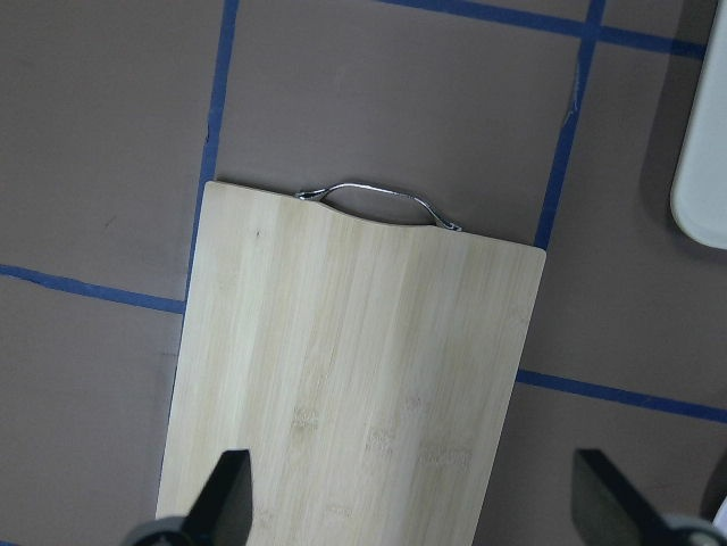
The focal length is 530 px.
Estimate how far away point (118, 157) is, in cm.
38.2
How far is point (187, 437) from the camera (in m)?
0.40
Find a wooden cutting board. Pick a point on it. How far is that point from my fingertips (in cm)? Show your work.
Where the fingertips would meet: at (407, 464), depth ≈ 16.0 cm
Wooden cutting board: at (352, 374), depth ≈ 37.9 cm
Forward = object depth - fingertip depth = 37.9 - 16.0 = 21.9 cm
Right of the fingertips ≈ -2.2 cm
Down from the fingertips ≈ 1.4 cm
Straight-line distance = √(forward² + right² + down²) = √(21.9² + (-2.2)² + 1.4²) = 22.1 cm
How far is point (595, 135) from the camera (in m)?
0.36
